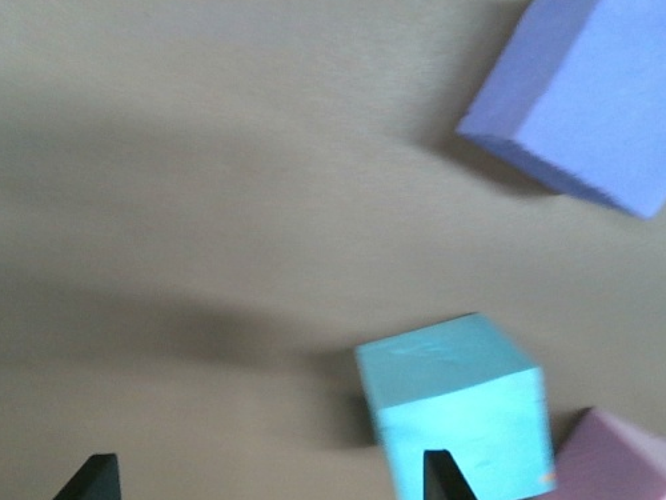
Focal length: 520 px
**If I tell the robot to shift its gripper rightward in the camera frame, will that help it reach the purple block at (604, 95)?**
yes

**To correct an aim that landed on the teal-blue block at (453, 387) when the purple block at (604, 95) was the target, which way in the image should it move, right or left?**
right

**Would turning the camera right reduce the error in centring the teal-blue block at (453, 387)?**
yes

